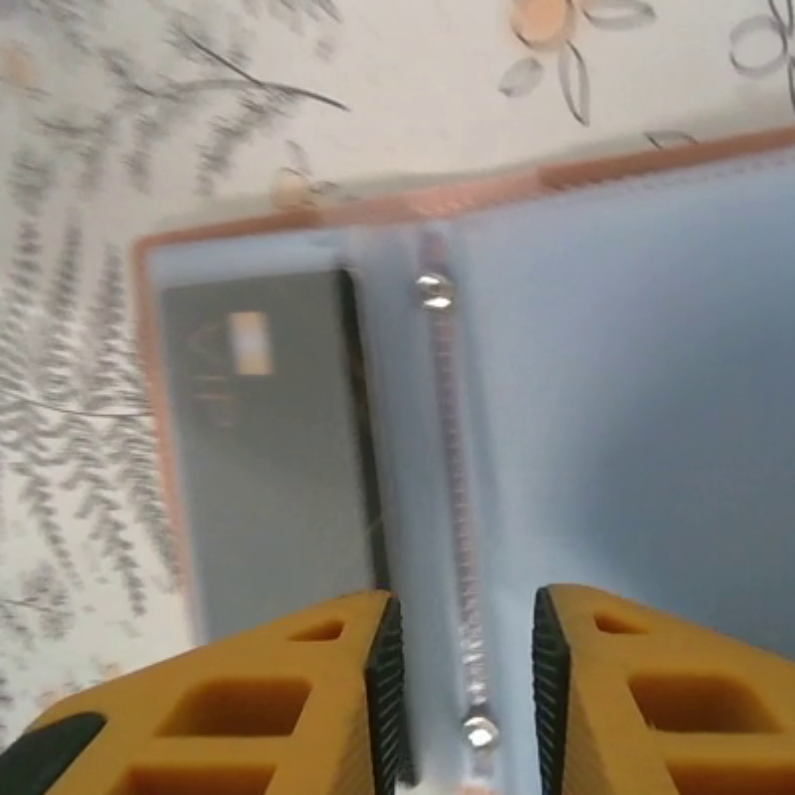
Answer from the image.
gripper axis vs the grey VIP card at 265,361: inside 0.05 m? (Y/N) Y.
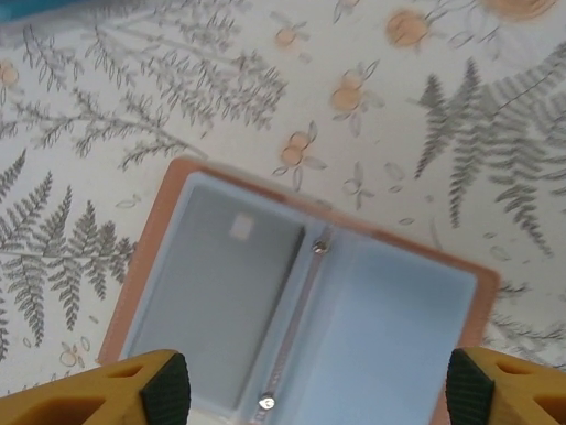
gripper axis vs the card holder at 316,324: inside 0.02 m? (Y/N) N.
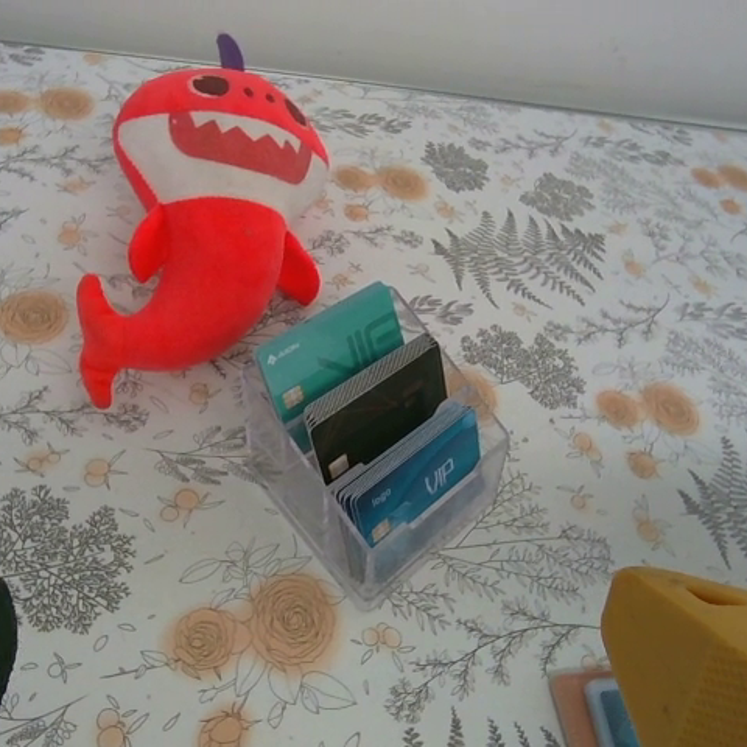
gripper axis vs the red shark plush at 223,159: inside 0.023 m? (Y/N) N.
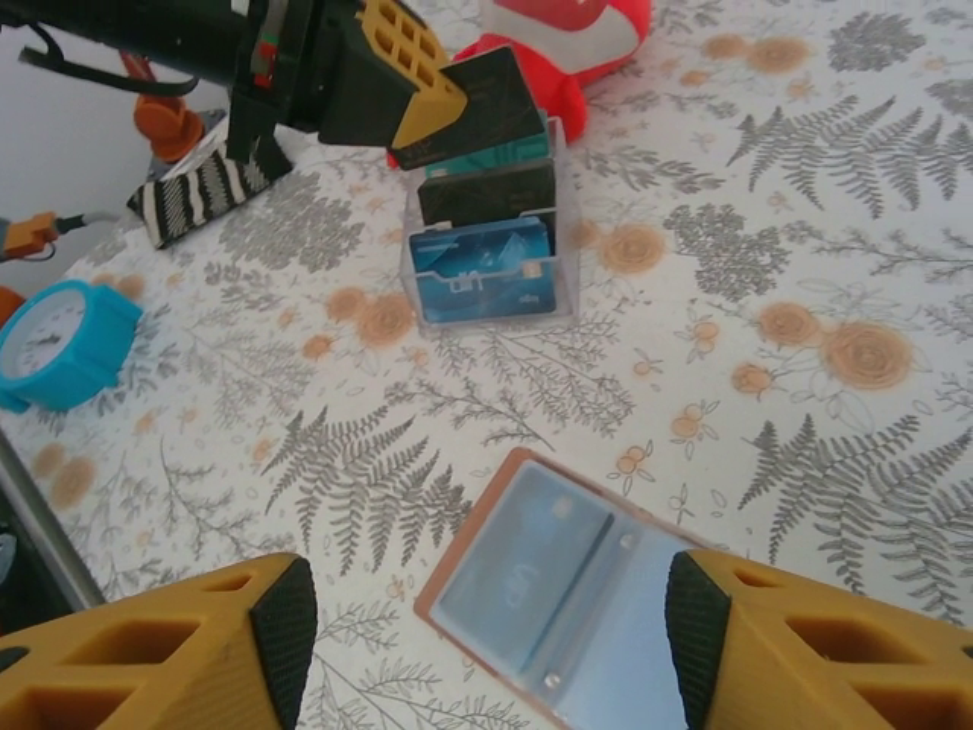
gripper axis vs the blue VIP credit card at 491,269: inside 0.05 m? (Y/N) Y.
